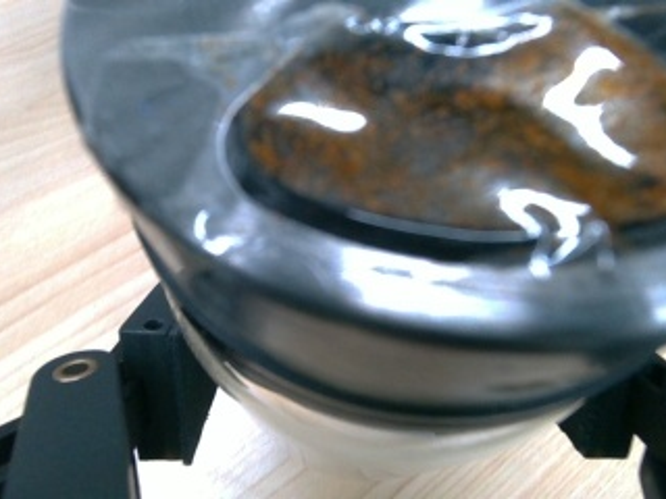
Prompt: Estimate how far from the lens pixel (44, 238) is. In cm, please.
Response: About 18.8 cm.

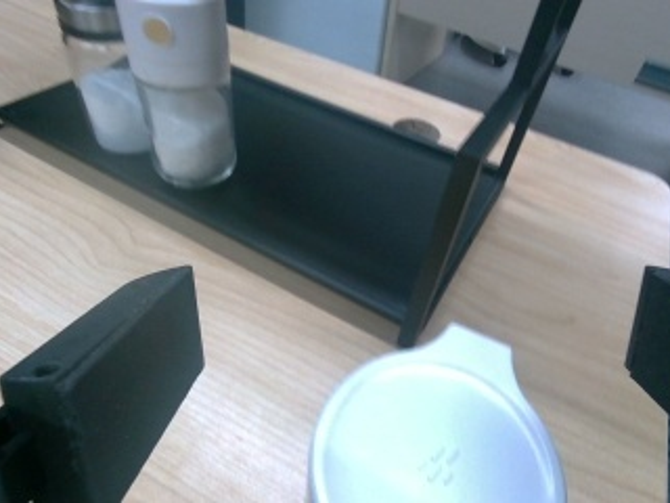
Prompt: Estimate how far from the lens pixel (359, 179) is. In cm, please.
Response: About 42.7 cm.

